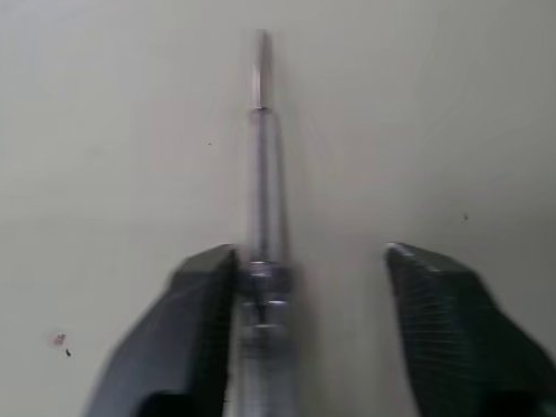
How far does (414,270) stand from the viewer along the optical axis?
8.2cm

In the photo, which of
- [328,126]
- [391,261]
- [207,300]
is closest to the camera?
[207,300]

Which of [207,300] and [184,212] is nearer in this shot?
[207,300]

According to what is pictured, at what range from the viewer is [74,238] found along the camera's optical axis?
0.106 metres

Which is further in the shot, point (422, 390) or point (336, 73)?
point (336, 73)

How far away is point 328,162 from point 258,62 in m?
0.033

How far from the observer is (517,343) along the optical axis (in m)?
0.063

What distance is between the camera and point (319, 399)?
0.305ft

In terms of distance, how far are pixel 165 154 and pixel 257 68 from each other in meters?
0.033

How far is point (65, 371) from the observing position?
0.098 metres

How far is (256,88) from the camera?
0.115 metres

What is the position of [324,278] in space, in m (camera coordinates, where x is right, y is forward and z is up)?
(0.011, 0.101, -0.016)

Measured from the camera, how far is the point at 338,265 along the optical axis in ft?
0.335

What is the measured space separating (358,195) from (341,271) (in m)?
0.019

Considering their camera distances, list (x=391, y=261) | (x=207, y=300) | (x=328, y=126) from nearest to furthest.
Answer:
(x=207, y=300), (x=391, y=261), (x=328, y=126)

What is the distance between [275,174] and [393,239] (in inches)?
1.28

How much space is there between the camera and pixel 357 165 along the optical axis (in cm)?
10.9

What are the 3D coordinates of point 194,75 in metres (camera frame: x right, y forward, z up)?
(-0.022, 0.117, 0.035)

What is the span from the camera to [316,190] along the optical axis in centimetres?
10.8

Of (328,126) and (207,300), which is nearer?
(207,300)

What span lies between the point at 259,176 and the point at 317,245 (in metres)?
0.022

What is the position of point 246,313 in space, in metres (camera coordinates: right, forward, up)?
(-0.007, 0.092, -0.022)
